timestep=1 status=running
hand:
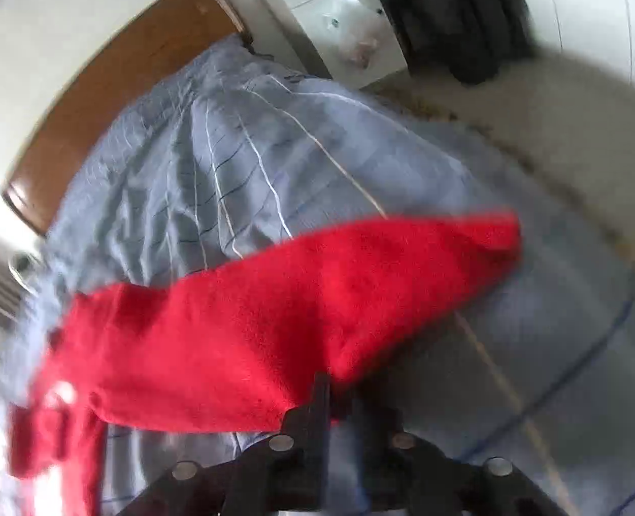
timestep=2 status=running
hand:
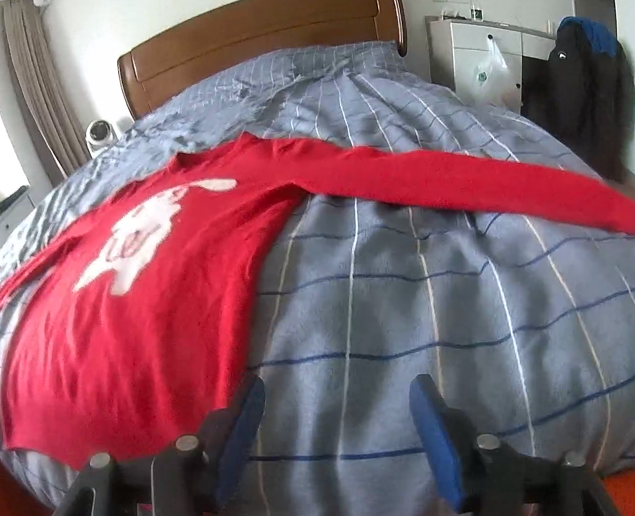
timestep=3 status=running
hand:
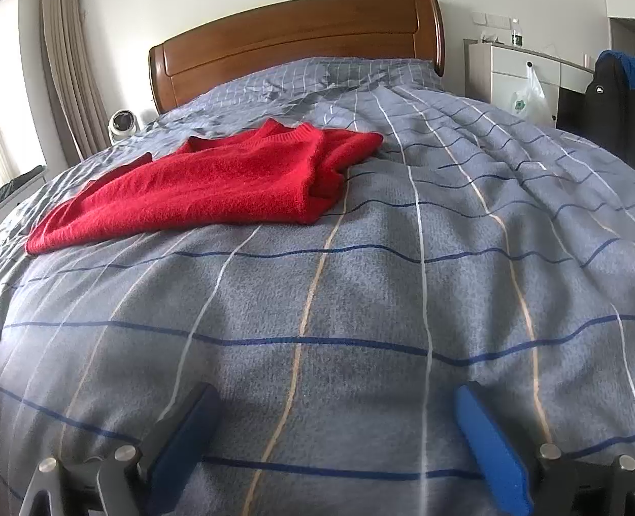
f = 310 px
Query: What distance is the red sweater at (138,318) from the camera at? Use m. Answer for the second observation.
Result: 0.204 metres
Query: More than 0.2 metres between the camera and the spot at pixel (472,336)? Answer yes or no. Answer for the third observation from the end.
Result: no
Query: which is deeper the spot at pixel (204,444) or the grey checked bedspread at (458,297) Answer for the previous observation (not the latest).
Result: the grey checked bedspread at (458,297)
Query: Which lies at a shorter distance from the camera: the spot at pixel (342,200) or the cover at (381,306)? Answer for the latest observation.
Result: the cover at (381,306)
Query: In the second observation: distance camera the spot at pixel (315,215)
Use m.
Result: 0.264 metres
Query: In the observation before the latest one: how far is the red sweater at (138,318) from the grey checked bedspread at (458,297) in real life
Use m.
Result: 0.222 metres
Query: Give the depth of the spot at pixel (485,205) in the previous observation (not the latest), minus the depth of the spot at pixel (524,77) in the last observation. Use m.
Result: -0.885 metres
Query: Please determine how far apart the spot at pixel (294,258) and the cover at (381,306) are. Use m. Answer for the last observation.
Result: 0.056 metres
